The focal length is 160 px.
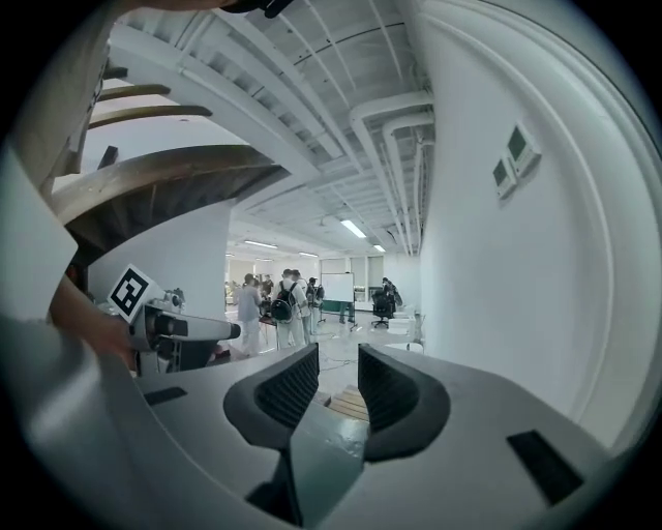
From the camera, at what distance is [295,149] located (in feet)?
3.86

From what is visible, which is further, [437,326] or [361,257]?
[361,257]

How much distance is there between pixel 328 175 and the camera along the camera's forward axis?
157.1 cm

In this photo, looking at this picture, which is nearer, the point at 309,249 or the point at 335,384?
the point at 335,384

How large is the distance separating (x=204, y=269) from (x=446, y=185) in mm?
2795

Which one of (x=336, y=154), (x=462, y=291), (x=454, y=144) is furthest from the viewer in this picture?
(x=336, y=154)

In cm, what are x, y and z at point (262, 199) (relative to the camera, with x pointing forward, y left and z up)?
(200.8, 103.5, 97.6)

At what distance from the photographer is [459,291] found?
76.3 centimetres

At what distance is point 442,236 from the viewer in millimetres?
1229

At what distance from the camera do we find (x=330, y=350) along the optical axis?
3056mm

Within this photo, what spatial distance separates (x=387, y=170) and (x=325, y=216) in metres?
1.68

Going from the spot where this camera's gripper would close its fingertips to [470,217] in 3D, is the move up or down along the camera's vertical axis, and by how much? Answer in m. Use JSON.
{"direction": "up", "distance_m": 0.269}

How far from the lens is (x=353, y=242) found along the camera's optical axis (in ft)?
13.40

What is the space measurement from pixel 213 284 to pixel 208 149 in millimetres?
1826

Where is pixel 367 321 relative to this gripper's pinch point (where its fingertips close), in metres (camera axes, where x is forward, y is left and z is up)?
(4.721, -1.066, -1.679)

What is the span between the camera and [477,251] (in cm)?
49.7

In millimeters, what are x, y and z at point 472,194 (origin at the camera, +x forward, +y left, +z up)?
(467, -545, 292)

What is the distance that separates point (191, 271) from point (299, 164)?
190.1cm

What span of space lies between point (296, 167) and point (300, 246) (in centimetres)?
283.1

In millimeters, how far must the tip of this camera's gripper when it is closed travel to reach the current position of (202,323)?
169

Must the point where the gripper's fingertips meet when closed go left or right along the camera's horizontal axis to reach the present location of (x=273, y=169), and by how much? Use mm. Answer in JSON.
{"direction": "left", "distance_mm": 746}

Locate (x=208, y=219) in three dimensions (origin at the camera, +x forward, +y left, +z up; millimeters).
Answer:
(1849, 1829, 691)

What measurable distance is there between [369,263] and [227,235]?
3692 millimetres

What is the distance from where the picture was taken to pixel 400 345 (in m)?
2.29

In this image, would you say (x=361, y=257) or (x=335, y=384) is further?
(x=361, y=257)

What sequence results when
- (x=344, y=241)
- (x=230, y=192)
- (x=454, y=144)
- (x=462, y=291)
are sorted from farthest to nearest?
(x=344, y=241) → (x=230, y=192) → (x=462, y=291) → (x=454, y=144)

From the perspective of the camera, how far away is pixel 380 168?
125.4cm
